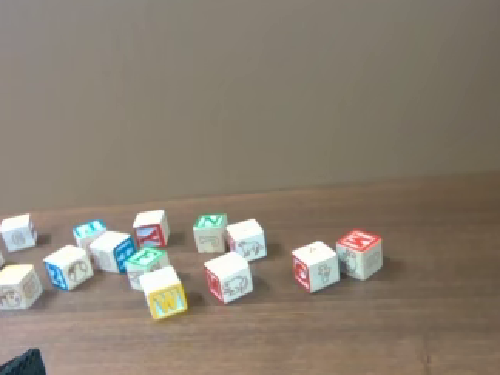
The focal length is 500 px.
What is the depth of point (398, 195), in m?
0.59
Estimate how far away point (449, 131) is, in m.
0.60
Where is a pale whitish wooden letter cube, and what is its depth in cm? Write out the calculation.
Pixel: (317, 269)
Edges: (308, 246), (324, 286)
Apparent size = sqrt((324 - 308)^2 + (286 - 246)^2) = 43 px
Actual size: about 3.7 cm
Distance from the camera = focal length * actual size / apparent size = 500 * 3.7 / 43 = 43.0 cm
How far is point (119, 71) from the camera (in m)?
0.59
